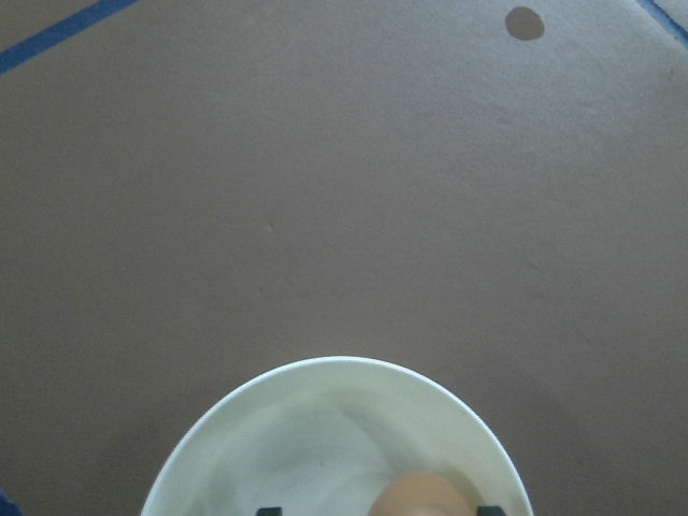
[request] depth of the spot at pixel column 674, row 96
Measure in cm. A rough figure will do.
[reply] Approx. 28 centimeters.
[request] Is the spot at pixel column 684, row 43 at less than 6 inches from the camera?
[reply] Nope.
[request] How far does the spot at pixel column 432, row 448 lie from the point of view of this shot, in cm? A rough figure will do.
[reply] Approx. 19 centimeters.
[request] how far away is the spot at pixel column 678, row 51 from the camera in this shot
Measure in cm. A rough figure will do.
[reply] Approx. 29 centimeters.
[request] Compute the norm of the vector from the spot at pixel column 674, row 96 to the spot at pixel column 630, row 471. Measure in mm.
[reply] Approx. 202 millimeters.
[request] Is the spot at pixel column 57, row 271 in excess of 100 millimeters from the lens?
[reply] Yep.
